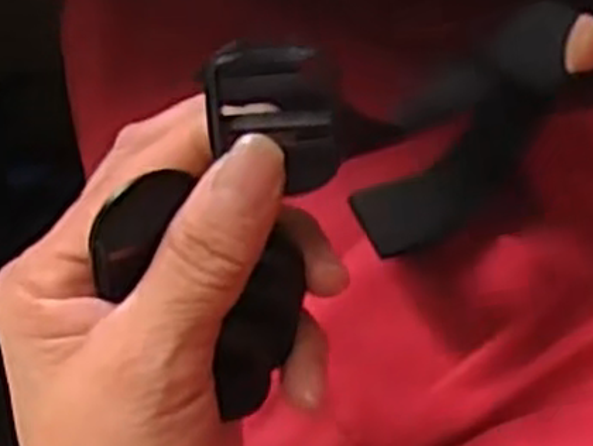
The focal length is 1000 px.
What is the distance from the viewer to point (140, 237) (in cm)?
24.0

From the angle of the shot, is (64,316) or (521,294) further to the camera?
(521,294)

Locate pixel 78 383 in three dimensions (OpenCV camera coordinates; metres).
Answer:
(-0.051, 0.038, 0.237)

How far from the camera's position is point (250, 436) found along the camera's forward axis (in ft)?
1.135

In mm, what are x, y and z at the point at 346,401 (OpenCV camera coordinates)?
(17, 60, 337)

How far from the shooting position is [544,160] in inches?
13.74

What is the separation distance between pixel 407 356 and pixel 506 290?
4.1cm

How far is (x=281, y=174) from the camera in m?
0.235

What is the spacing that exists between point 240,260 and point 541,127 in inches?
6.19

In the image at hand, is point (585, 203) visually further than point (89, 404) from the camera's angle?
Yes

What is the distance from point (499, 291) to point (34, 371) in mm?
166

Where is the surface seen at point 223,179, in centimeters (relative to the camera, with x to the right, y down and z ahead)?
(-1.7, -1.0, 23.5)

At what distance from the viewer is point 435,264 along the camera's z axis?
0.351 meters

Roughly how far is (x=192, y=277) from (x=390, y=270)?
0.127 m

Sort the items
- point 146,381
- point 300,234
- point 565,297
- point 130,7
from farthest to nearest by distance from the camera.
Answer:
point 130,7 → point 565,297 → point 300,234 → point 146,381

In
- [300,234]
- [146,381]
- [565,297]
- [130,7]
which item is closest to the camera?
[146,381]

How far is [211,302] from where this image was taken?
233 millimetres

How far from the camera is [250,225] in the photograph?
0.235m

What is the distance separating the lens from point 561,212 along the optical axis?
0.346 metres

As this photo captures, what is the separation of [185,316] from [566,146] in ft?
0.568

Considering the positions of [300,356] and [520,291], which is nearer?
[300,356]

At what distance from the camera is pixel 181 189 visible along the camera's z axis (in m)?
0.241

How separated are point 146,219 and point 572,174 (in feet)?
0.555
